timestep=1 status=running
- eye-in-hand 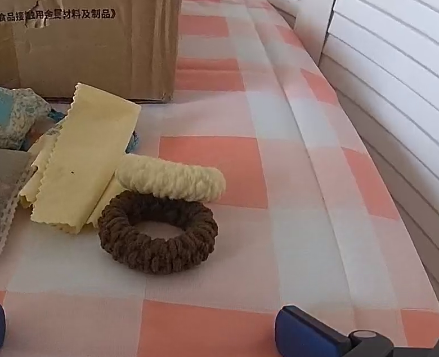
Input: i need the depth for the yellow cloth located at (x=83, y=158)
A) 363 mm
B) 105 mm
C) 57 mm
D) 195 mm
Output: D) 195 mm
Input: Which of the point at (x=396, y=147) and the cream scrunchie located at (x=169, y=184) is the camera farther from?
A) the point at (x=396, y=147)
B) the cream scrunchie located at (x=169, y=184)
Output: A) the point at (x=396, y=147)
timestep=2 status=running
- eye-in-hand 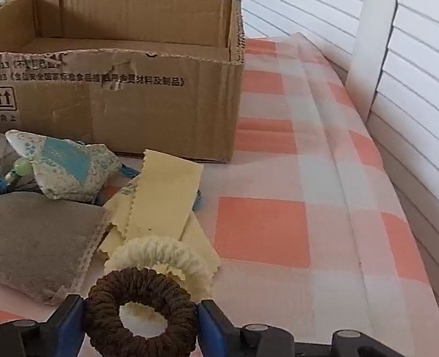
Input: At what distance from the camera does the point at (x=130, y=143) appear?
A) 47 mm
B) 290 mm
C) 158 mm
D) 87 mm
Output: B) 290 mm
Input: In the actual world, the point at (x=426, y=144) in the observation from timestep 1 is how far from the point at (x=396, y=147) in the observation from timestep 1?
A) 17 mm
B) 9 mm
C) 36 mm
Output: C) 36 mm
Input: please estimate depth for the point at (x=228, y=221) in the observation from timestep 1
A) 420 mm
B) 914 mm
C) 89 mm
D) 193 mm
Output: D) 193 mm
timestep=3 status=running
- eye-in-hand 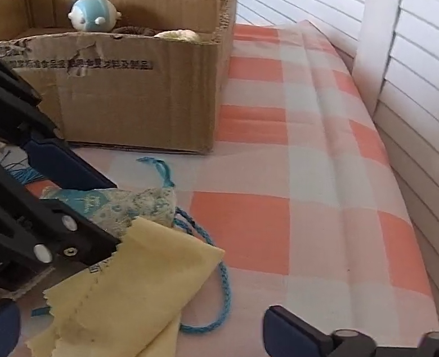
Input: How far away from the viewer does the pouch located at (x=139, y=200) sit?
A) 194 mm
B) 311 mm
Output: A) 194 mm
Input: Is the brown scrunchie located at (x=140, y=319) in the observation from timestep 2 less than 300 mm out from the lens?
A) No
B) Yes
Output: B) Yes
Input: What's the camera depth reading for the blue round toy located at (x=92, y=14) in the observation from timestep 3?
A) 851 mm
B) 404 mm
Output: B) 404 mm
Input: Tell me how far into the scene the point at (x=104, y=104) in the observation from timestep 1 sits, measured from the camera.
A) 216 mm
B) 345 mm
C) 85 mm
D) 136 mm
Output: A) 216 mm
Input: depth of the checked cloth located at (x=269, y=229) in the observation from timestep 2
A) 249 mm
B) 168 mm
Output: A) 249 mm
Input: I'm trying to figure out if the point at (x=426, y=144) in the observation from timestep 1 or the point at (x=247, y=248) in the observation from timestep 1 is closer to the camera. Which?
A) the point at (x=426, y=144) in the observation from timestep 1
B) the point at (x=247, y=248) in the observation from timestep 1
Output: B) the point at (x=247, y=248) in the observation from timestep 1
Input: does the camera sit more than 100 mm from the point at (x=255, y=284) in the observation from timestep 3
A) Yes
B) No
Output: A) Yes
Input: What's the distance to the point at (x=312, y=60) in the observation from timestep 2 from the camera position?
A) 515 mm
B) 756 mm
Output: A) 515 mm
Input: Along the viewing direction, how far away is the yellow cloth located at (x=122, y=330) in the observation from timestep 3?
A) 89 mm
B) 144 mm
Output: B) 144 mm
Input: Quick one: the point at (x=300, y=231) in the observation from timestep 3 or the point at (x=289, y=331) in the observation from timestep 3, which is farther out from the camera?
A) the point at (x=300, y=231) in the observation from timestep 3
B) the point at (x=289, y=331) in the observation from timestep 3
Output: A) the point at (x=300, y=231) in the observation from timestep 3
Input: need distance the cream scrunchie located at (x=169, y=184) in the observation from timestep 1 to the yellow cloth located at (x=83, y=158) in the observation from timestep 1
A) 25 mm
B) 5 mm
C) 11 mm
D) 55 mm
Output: D) 55 mm
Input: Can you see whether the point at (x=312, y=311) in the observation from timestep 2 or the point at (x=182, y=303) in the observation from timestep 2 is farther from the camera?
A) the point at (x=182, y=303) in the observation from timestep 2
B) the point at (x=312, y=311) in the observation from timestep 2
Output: B) the point at (x=312, y=311) in the observation from timestep 2
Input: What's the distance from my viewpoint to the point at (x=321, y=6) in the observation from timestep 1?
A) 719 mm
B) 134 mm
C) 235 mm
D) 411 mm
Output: D) 411 mm
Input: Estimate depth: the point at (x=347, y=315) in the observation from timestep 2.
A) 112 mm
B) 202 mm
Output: B) 202 mm
